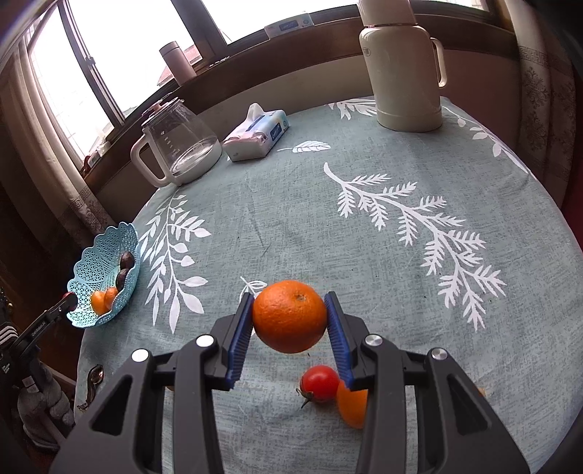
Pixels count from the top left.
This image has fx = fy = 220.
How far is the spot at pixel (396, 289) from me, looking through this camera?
Measured from the camera, the spot at pixel (396, 289) is 16.4 centimeters away.
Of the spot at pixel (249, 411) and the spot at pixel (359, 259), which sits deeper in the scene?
Seen from the camera, of the spot at pixel (249, 411) and the spot at pixel (359, 259) the further one is the spot at pixel (359, 259).
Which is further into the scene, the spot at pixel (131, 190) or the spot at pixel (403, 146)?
From the camera's viewpoint, the farther of the spot at pixel (131, 190) and the spot at pixel (403, 146) is the spot at pixel (131, 190).
